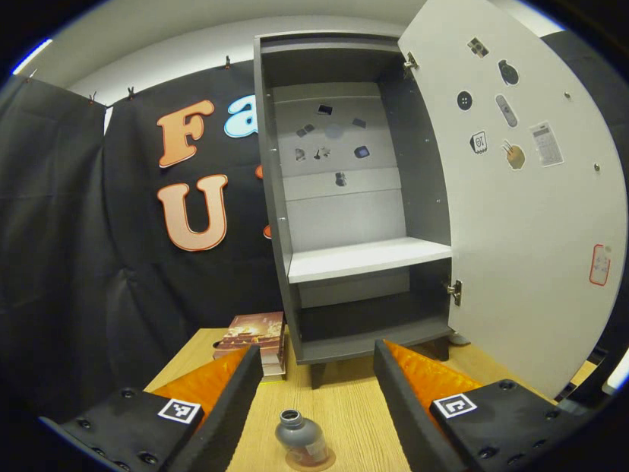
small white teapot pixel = can't see any small white teapot
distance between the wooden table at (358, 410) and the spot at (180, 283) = 86.8 cm
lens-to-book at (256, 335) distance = 59.5 cm
